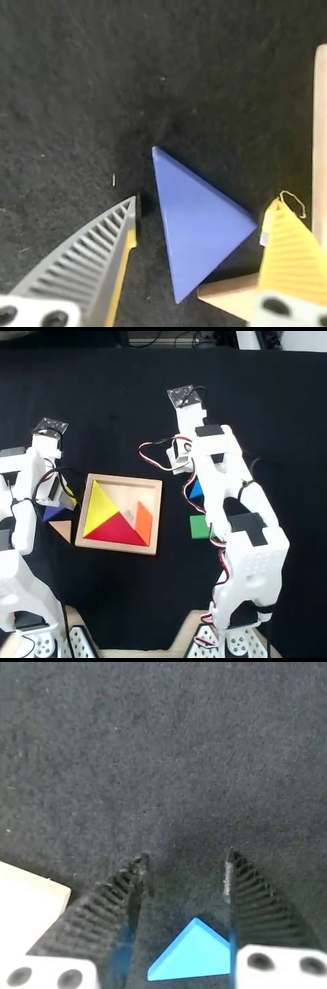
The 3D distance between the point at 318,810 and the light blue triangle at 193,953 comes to 8.2cm.
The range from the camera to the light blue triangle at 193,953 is 13.5cm.
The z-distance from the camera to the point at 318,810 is 12.7cm.
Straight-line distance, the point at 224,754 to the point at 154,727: 3.1cm.
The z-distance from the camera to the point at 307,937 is 8.6cm.
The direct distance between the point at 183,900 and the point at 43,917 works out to 6.3cm.
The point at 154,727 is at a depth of 12.5cm.
